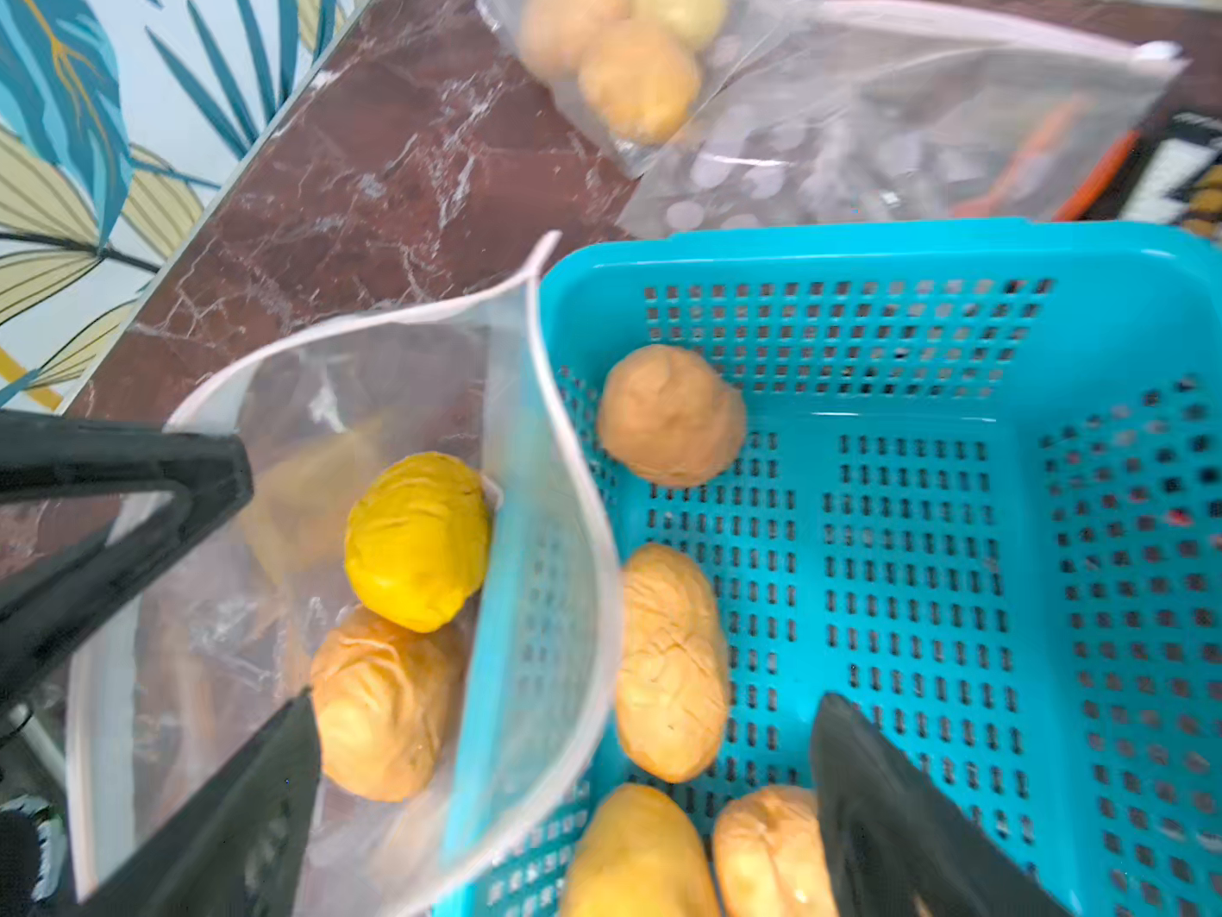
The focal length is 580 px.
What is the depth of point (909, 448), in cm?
30.4
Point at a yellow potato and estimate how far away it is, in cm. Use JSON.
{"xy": [670, 411], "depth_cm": 26.8}
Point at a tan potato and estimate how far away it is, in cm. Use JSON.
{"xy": [670, 685], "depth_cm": 24.1}
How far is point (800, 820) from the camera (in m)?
0.220
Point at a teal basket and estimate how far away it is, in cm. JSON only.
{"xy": [1015, 534], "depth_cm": 27.8}
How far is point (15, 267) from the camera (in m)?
0.485
